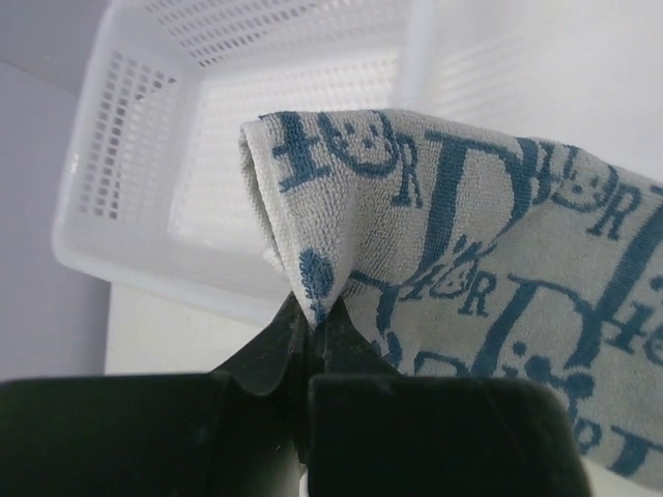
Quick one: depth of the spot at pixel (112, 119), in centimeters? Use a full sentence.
The range from the camera to the spot at pixel (112, 119) is 41.4 cm.
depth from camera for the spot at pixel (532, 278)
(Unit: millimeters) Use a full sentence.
Seen from the camera, the spot at pixel (532, 278) lies at a depth of 159 mm.
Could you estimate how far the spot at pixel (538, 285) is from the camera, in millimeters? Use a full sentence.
The spot at pixel (538, 285) lies at roughly 160 mm from the camera.
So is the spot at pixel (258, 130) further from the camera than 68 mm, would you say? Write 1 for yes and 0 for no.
1
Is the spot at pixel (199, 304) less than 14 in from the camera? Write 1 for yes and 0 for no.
1
